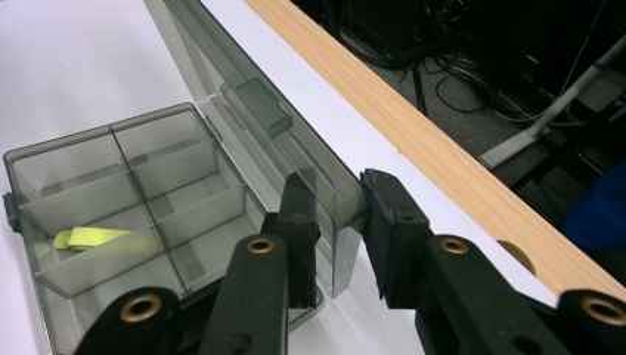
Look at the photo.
The depth of the surface at <294, 18> is 51.4 centimeters.
The photo places the surface at <133, 45> at a depth of 36.9 centimeters.
The z-distance from the camera to the surface at <347, 138> is 33.9 centimeters.
Given the surface at <220, 190> and the surface at <486, 133>, the farther one from the lens is the surface at <486, 133>.
The distance between the lens and the surface at <353, 49> is 164.7 centimeters.
The camera is separated from the surface at <341, 185> by 8.9 centimeters.
The Euclidean distance from the surface at <347, 138> to the surface at <486, 133> measures 137.0 centimeters.
Going straight from the surface at <294, 18> to the surface at <341, 185> covers 49.7 centimeters.
